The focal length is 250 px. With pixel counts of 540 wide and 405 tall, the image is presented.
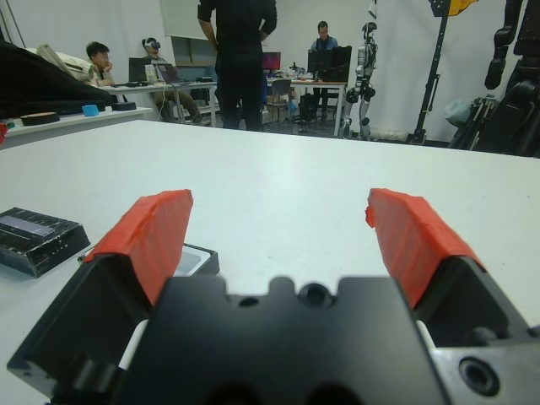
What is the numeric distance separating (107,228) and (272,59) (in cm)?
390.8

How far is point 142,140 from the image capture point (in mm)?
628

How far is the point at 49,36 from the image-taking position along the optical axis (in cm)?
214.3

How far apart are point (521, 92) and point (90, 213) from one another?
1.91 meters

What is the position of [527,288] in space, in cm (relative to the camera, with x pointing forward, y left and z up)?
(21.3, -21.6, -6.0)

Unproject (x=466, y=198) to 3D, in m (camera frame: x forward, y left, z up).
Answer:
(0.360, -0.270, 0.029)

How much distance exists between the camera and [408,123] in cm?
263.7

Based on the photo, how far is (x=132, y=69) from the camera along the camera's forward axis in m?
2.48

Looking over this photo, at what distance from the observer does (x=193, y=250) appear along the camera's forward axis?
217 mm

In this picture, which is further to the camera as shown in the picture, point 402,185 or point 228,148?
point 228,148

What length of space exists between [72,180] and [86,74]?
3.924 ft

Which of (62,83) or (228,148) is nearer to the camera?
(228,148)

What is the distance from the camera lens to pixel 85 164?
467 mm

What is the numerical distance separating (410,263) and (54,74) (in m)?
1.35

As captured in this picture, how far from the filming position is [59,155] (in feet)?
1.70

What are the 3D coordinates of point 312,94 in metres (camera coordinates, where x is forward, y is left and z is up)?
(3.248, -0.445, 1.607)

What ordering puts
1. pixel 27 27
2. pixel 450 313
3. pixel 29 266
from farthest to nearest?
1. pixel 27 27
2. pixel 29 266
3. pixel 450 313

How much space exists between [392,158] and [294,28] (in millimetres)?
3565

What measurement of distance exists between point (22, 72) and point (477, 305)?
4.440ft

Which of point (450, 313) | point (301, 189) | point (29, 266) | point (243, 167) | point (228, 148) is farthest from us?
point (228, 148)

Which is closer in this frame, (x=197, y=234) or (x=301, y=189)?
(x=197, y=234)

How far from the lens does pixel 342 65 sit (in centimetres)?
261.8

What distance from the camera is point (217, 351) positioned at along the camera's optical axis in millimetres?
46
